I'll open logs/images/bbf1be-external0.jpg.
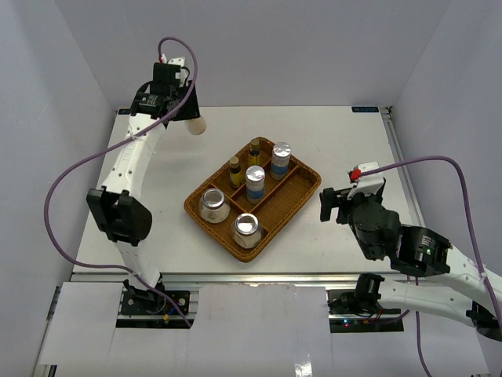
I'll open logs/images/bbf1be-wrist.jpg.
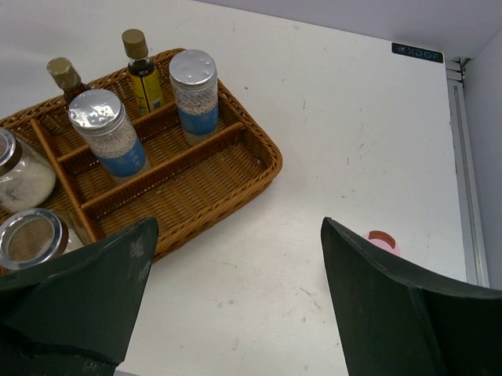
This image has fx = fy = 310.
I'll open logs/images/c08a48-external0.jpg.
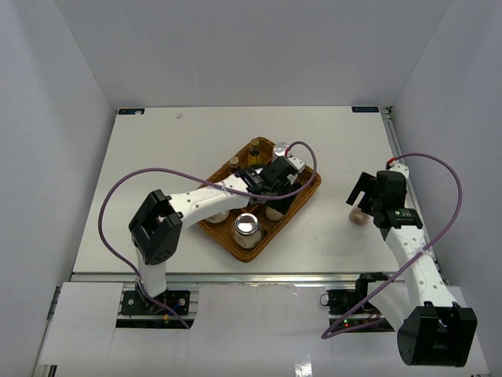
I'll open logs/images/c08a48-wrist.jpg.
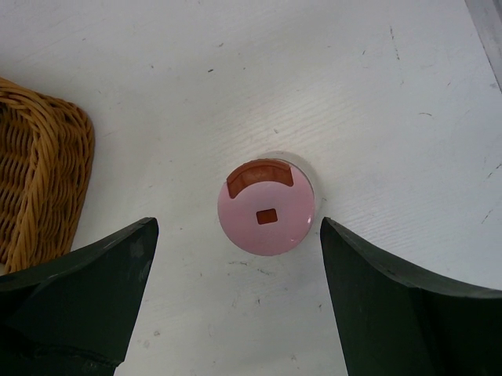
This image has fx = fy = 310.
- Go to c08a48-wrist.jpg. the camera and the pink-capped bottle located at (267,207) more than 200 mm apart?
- no
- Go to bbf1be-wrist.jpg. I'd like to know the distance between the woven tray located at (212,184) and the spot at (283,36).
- 376 mm
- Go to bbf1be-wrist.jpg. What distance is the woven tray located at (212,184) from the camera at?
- 474 mm
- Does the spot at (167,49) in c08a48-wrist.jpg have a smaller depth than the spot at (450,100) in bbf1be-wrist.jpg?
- yes
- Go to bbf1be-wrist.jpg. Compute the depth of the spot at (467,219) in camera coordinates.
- 492 mm
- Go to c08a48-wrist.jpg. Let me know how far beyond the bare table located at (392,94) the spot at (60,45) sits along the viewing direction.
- 40 mm
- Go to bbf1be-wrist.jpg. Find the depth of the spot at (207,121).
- 436 mm
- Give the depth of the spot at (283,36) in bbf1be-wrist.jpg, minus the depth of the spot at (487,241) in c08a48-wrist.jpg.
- 410 mm
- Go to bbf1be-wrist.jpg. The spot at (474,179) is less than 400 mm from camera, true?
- no
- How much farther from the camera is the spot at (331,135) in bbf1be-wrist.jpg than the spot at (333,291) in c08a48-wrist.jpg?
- 409 mm
